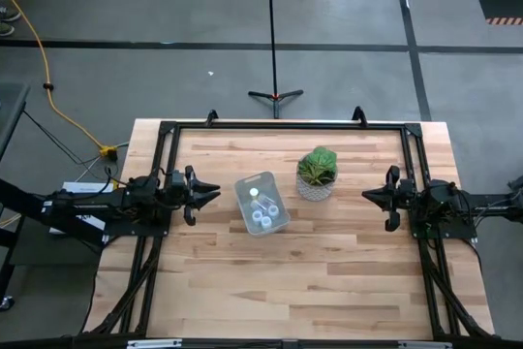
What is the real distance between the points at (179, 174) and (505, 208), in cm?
91.0
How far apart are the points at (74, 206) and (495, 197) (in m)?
1.177
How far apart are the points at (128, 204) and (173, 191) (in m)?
0.136
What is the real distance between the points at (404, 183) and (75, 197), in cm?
90.3
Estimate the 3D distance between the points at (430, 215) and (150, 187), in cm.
79.3
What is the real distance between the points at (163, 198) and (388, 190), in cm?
63.5
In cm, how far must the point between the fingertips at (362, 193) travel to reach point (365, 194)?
1.1
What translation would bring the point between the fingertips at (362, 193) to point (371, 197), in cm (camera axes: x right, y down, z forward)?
2.2, 1.0, -1.3
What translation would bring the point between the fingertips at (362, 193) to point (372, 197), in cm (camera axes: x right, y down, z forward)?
2.4, 1.0, -1.6
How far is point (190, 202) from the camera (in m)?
0.852
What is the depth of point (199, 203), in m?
0.885
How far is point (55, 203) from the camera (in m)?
0.847
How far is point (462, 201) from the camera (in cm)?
85.3
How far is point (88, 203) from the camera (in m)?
0.851
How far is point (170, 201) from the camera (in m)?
0.861
